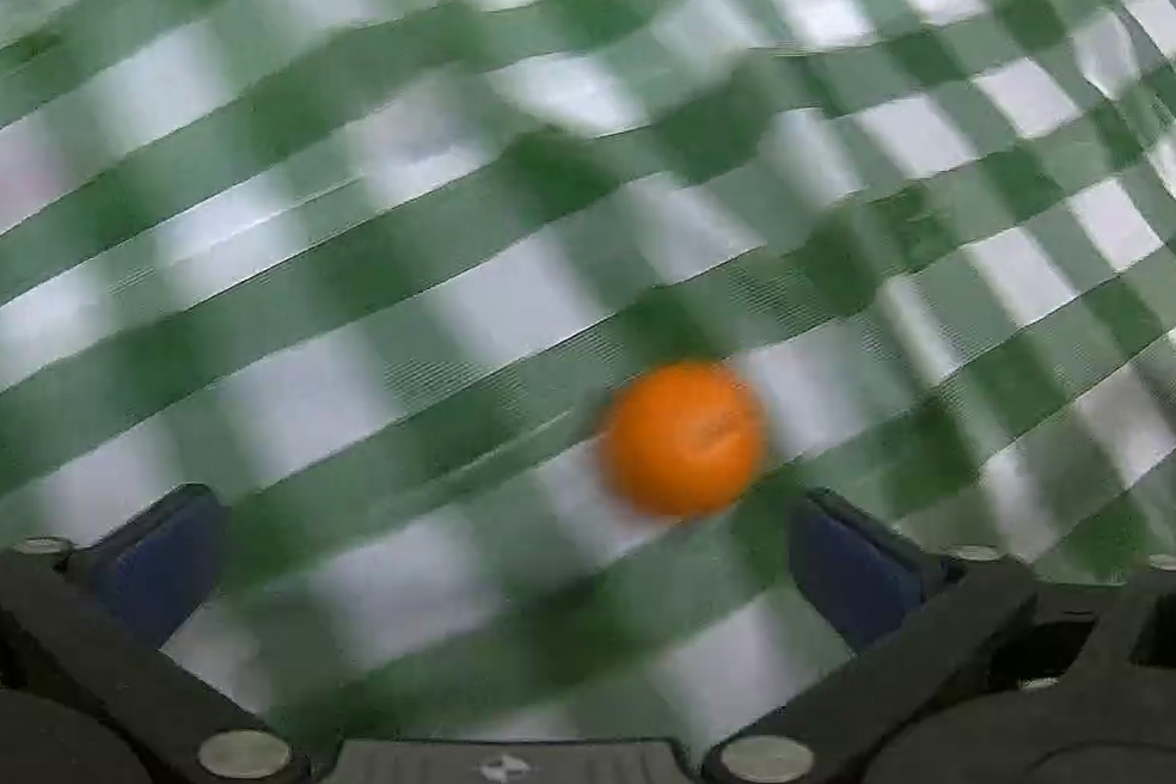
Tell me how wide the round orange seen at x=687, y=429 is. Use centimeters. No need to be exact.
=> Close to 4 cm.
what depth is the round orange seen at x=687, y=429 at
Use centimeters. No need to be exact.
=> Close to 19 cm.
